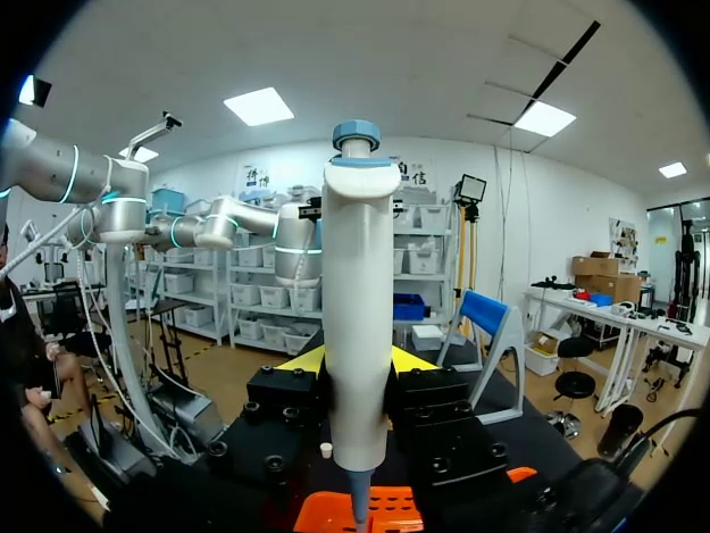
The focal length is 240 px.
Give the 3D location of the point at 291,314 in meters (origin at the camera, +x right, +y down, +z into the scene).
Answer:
(-0.647, 0.486, 2.350)

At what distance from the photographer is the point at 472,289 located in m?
2.23

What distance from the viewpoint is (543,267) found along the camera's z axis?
246.2 centimetres

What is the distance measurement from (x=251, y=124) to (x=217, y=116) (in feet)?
1.45

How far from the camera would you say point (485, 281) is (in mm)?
2567

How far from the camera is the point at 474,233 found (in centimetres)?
227.8

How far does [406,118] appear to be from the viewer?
2242 mm

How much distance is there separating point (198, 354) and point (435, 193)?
330.4 centimetres

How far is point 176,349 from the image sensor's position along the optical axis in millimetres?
1342

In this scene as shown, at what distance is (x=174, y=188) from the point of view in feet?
10.29

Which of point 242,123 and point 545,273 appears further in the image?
point 545,273

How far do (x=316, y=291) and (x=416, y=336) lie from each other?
64.72 inches

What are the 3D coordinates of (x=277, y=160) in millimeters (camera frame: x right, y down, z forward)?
(-1040, -1407, 2872)

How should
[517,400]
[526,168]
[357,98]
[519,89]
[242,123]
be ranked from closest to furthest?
[517,400] → [519,89] → [357,98] → [242,123] → [526,168]

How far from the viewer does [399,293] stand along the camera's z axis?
2.71 meters

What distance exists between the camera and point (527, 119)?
1.69 m

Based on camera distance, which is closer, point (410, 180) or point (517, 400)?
point (517, 400)

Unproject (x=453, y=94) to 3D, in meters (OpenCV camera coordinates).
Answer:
(0.919, -1.600, 1.675)

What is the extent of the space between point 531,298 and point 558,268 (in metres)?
0.95

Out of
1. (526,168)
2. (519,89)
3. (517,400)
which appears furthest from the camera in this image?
(526,168)

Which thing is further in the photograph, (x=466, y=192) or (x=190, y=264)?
(x=190, y=264)

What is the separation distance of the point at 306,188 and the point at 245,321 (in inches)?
63.05

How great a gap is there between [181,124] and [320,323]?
235.6cm
